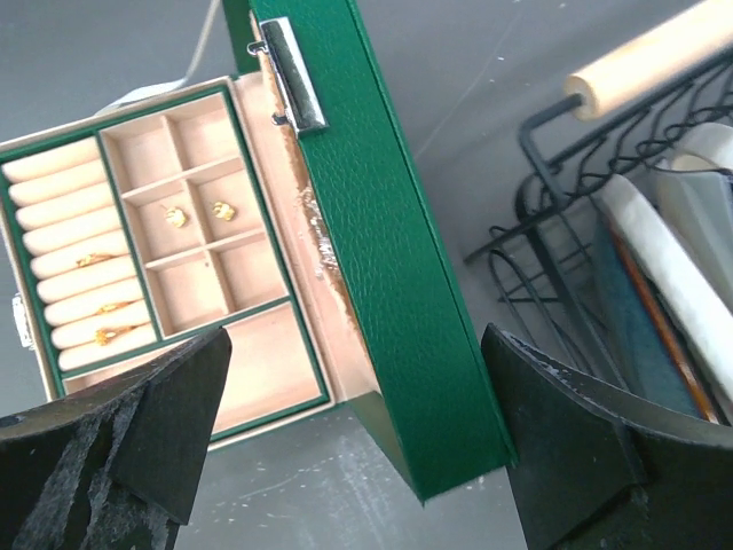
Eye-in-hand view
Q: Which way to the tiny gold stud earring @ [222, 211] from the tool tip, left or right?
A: Left, that's it.
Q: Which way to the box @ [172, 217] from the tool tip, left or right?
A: Left, that's it.
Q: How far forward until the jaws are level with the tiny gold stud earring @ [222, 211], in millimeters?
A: It's 145 millimeters.
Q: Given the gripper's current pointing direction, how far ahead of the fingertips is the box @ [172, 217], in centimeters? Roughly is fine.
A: About 14 centimeters along the axis.
